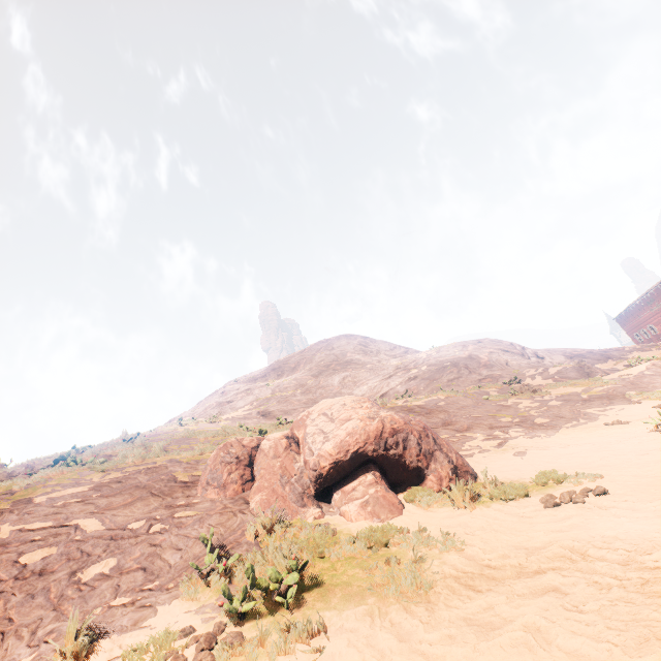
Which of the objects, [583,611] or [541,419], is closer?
[583,611]

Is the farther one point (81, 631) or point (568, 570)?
point (81, 631)

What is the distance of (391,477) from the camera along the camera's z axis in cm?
659

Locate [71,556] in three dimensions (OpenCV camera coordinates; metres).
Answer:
(-3.89, 3.40, 4.97)

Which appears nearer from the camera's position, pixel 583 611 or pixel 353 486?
pixel 583 611

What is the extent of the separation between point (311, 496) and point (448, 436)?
5.43 metres

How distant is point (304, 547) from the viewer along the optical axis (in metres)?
4.83

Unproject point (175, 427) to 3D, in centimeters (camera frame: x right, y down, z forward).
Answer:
(-819, 509, 1742)

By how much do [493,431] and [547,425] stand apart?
2102mm

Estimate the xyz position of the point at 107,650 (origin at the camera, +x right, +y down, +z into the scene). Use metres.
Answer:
(-2.33, 3.34, 3.46)

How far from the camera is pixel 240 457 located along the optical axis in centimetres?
745

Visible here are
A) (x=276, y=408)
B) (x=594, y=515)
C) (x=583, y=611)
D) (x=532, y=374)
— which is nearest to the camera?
(x=583, y=611)

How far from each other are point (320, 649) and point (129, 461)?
27.3 ft

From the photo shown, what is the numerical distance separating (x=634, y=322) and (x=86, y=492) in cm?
7206

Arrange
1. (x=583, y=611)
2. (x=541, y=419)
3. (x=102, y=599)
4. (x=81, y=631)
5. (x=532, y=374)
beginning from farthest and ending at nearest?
1. (x=532, y=374)
2. (x=541, y=419)
3. (x=102, y=599)
4. (x=81, y=631)
5. (x=583, y=611)

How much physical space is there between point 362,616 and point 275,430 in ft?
34.3

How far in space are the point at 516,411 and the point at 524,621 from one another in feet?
39.0

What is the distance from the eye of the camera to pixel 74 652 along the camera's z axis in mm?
3381

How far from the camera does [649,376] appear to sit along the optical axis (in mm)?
15234

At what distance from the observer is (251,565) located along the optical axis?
368 centimetres

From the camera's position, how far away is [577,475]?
17.9 feet

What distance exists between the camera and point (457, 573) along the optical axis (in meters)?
3.49

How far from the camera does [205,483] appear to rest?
698 centimetres
